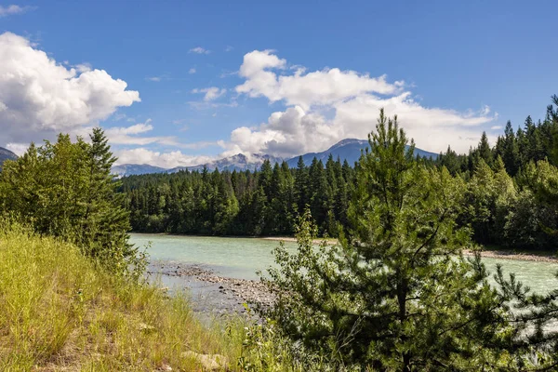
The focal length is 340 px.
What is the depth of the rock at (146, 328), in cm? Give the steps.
Edges: (139, 325), (155, 330)
Real size ~ 23.9 cm
Apparent size = sqrt((155 - 139)**2 + (330 - 325)**2) = 17 px
Distance = focal length * real size / apparent size = 340 * 23.9 / 17 = 478.0 cm
